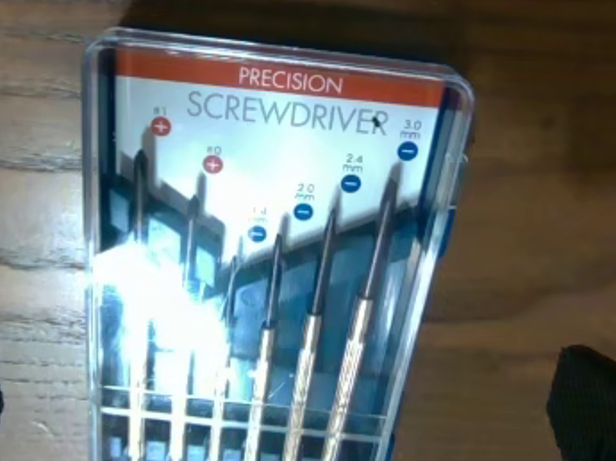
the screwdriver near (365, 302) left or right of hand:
right
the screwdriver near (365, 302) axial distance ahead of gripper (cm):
3.6
